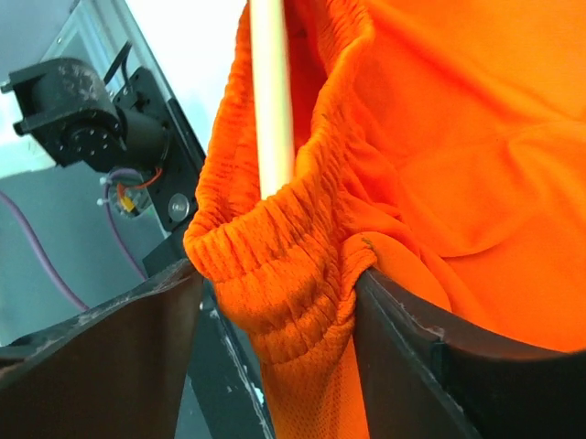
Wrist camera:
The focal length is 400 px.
Input: Depth reading at pixel x=199, y=403 in cm? Round it.
Output: 41 centimetres
Input: Checking: how far is pixel x=536, y=136 from my camera right now in cm? Round it.
Output: 26 centimetres
Input: how far away is pixel x=309, y=415 from pixel x=49, y=314
I need it in cm. Round it.
Output: 57 centimetres
Input: How far is pixel x=49, y=314 from me, looking through this camera in cm? Round it.
Output: 55 centimetres
Input: which one is more distant pixel x=168, y=322 or pixel x=137, y=80
Output: pixel x=137, y=80
Input: Distance, pixel x=23, y=119 to pixel x=137, y=80 in cm? Round it.
Output: 18 centimetres
Input: Which of these two is further from the camera: pixel x=309, y=415, pixel x=23, y=119?
Output: pixel x=23, y=119
Input: In three-dimensional space, how far apart are pixel x=536, y=136 and pixel x=168, y=322 in cm? Round it.
Output: 27 centimetres
